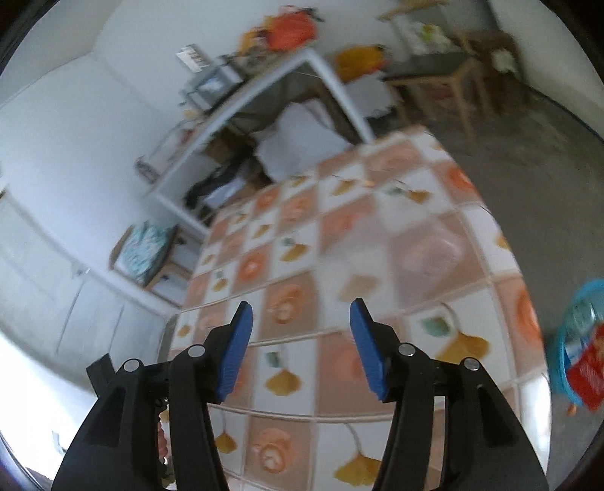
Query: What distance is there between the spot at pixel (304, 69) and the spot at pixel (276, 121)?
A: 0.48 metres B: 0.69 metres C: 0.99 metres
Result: A: 0.48 metres
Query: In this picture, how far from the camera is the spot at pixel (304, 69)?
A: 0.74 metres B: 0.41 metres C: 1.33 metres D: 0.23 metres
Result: C: 1.33 metres
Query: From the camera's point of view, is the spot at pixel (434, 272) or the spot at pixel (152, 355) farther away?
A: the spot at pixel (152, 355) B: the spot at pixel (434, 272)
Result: A: the spot at pixel (152, 355)
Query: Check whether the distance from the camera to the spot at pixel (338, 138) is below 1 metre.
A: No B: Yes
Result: A: No
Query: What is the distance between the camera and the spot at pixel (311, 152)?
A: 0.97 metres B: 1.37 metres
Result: B: 1.37 metres
